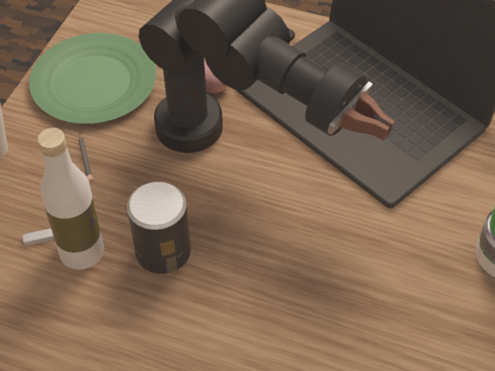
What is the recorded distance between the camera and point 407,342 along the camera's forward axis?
1137 mm

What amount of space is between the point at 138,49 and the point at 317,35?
28.6 cm

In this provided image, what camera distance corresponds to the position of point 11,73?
8.145 feet

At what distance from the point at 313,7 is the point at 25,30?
0.824 metres

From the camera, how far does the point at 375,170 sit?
50.81 inches

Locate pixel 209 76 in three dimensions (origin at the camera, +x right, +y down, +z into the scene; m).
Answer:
(-0.057, -0.163, 1.362)

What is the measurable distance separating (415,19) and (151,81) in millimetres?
406

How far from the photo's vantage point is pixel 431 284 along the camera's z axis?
3.899ft

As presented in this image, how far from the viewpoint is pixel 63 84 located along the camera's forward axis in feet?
4.626

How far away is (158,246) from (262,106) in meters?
0.326

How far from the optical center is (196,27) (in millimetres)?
1106

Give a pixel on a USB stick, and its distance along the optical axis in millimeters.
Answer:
[38, 236], 1228 millimeters

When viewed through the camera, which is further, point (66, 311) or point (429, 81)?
point (429, 81)

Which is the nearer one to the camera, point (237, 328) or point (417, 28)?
point (237, 328)

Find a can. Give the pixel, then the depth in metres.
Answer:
(159, 227), 1.116 metres

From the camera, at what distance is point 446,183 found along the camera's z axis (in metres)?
1.290

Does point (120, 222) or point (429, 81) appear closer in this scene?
point (120, 222)

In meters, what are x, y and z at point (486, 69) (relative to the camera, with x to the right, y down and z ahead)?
(0.337, -0.163, 1.286)

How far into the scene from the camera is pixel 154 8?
152.3 cm
